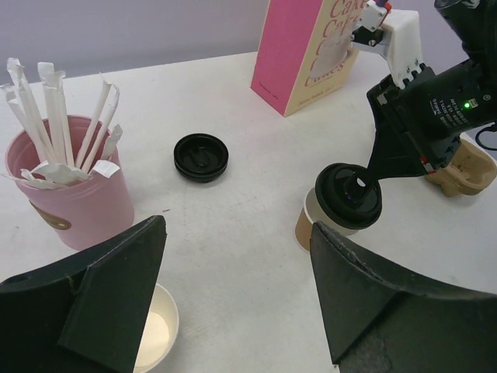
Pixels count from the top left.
Rebuilding this photo as paper cutout layers, should the black lid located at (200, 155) be placed in front of the pink cup? -> no
If a caption for this image read 'the black lid is on the right, the pink cup is on the left', would the caption contain an error? -> no
Nudging the black lid sideways with fingers on its right side in the camera's view: away from the gripper or toward the gripper? -> away from the gripper
If the gripper needs to retreat from the pink cup, does it go left or right from the camera's viewpoint? -> right
Does a band rising from the image's bottom edge touch the pink cup before it touches the black lid? -> yes
